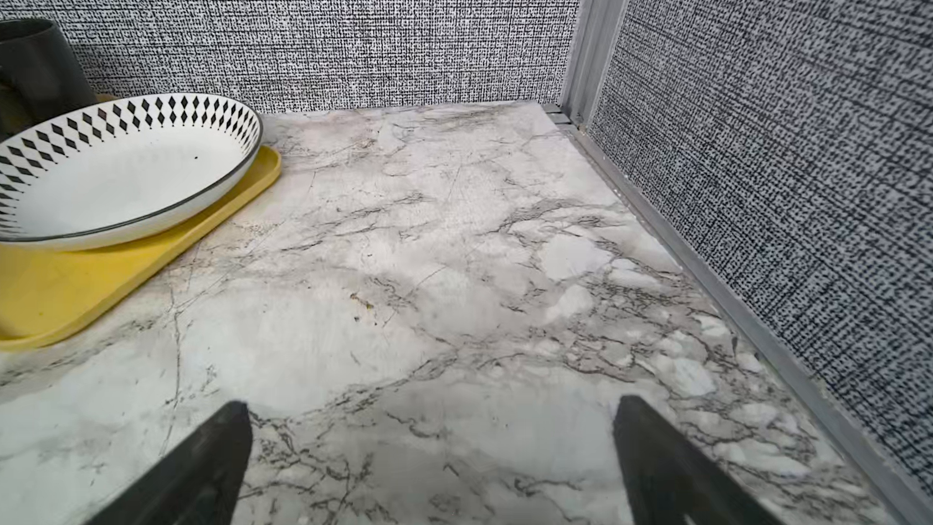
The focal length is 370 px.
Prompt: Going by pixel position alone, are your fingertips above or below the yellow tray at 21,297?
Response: In the image, the fingertips are below the yellow tray at 21,297.

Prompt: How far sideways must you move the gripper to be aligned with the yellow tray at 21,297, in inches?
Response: 10 in left, roughly.

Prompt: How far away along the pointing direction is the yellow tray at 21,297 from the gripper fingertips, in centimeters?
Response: 13 cm.

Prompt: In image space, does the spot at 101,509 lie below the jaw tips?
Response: Yes.

